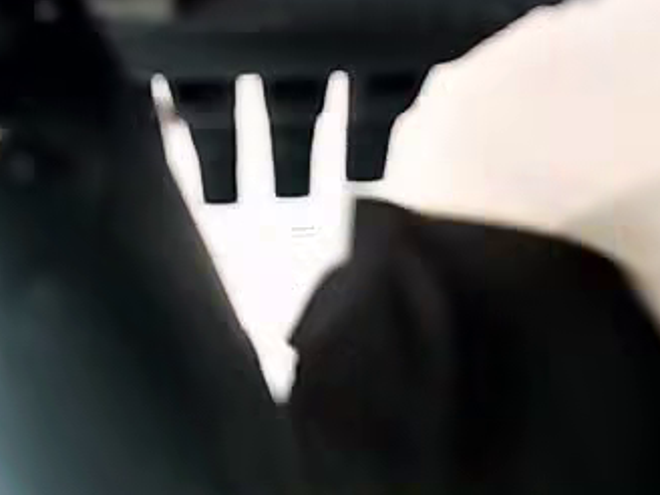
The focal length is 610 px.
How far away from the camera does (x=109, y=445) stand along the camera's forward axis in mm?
68

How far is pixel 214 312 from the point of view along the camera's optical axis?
7.2 cm

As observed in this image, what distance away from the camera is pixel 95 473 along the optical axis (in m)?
0.070

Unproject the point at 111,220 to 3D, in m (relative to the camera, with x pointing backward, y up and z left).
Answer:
(-0.060, 0.003, 0.022)

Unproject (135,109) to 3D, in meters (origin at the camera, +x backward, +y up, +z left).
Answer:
(-0.063, 0.015, 0.021)

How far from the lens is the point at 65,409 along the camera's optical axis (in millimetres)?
64

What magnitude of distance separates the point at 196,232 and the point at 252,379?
22mm

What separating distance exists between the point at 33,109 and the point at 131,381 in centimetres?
3.0

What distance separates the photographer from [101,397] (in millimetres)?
65

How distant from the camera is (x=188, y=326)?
0.225ft

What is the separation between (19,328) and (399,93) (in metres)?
0.100

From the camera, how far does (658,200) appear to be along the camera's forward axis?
11.23 inches

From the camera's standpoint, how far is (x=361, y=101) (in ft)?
0.451

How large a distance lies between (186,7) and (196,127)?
0.058 metres

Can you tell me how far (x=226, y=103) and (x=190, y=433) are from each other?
8.2 cm

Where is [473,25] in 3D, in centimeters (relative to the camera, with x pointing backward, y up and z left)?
(-8.7, 3.2, -2.1)

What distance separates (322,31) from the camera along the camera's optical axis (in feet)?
0.286
